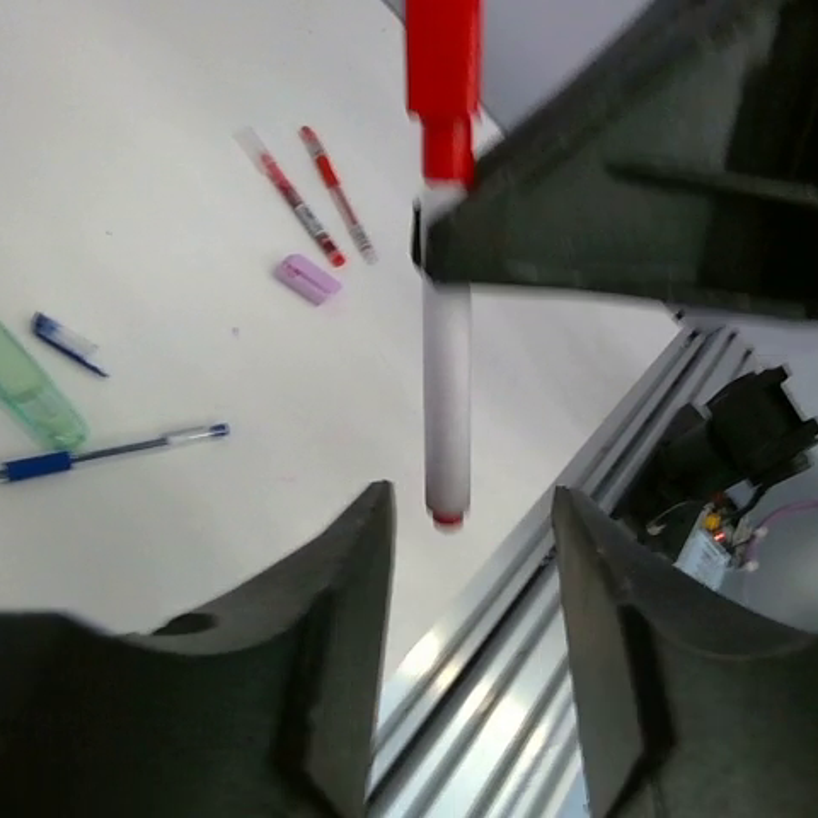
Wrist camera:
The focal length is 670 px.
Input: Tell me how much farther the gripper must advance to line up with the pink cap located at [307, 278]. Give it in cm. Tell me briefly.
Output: Approx. 30.5 cm.
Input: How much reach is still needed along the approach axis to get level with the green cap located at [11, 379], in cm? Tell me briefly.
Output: About 15.2 cm, forward only.
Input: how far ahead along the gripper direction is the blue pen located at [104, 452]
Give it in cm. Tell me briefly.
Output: 13.2 cm more.
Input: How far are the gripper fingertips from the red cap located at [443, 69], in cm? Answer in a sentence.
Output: It's 8.7 cm.
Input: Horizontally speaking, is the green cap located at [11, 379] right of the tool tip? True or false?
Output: False.
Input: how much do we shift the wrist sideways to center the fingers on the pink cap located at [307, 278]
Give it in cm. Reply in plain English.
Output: For the pink cap located at [307, 278]: 13.3 cm to the left.
